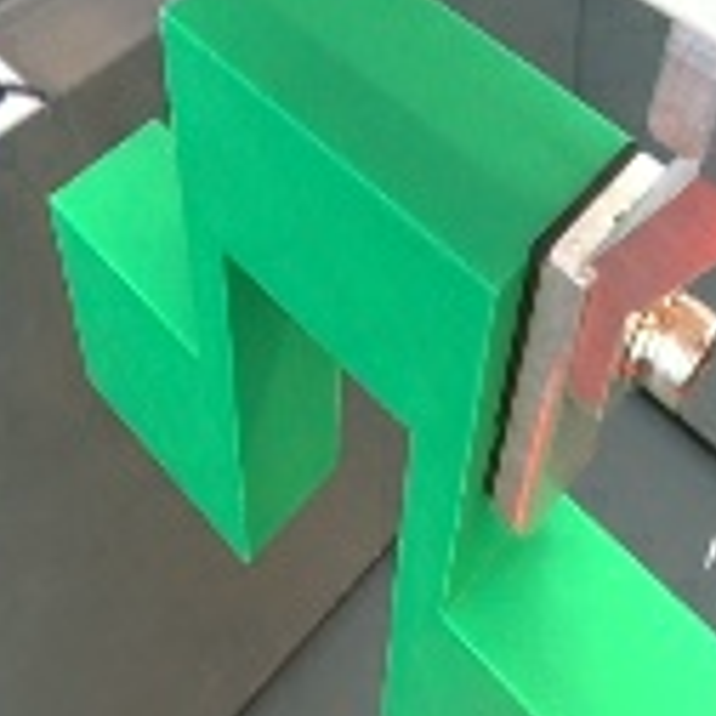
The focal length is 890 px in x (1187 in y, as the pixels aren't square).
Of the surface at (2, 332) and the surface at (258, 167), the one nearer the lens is the surface at (258, 167).
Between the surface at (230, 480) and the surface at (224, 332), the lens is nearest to the surface at (224, 332).
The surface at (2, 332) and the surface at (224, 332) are 0.196 m apart.
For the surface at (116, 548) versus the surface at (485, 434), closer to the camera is the surface at (485, 434).
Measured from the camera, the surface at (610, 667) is 0.155 m away.
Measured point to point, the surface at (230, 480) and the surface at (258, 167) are 0.074 m apart.
